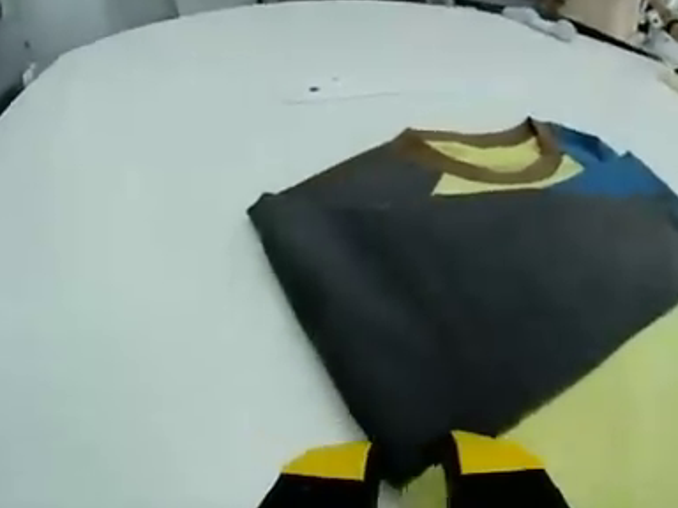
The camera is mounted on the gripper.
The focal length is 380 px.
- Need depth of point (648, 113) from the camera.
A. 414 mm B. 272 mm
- A.
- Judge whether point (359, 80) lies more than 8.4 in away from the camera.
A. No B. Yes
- B.
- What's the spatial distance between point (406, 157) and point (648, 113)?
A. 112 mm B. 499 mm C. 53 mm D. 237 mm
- B.
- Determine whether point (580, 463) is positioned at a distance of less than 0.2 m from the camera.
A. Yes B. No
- A.
